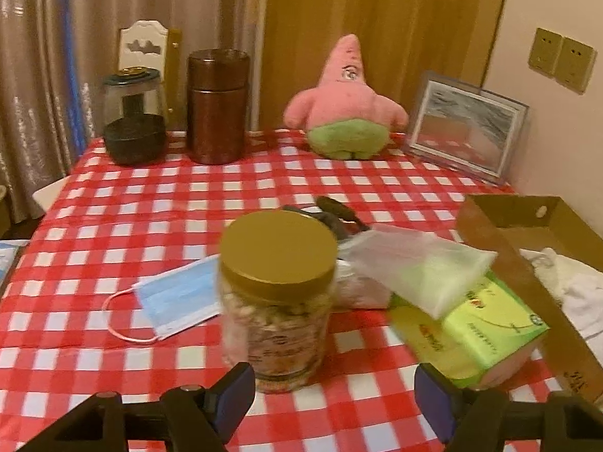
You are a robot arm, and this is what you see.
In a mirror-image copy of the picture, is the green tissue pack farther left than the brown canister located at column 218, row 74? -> yes
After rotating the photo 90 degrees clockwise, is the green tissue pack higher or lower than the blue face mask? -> lower
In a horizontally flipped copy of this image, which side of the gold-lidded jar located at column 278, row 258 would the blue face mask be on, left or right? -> right
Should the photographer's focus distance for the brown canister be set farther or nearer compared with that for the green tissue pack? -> farther
